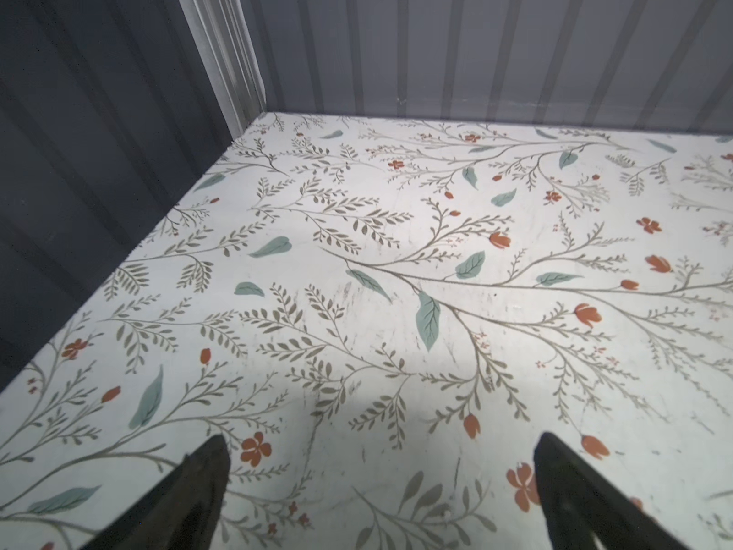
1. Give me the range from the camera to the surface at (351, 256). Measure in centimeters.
The camera is 23.0 cm from the surface at (351, 256).
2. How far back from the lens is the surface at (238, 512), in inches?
5.5 in.
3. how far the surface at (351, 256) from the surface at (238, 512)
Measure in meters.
approx 0.151 m
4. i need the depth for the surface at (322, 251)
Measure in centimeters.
It's about 23.6 cm away.
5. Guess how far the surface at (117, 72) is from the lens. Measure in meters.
It's 0.281 m away.
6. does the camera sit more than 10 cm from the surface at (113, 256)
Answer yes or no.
Yes.
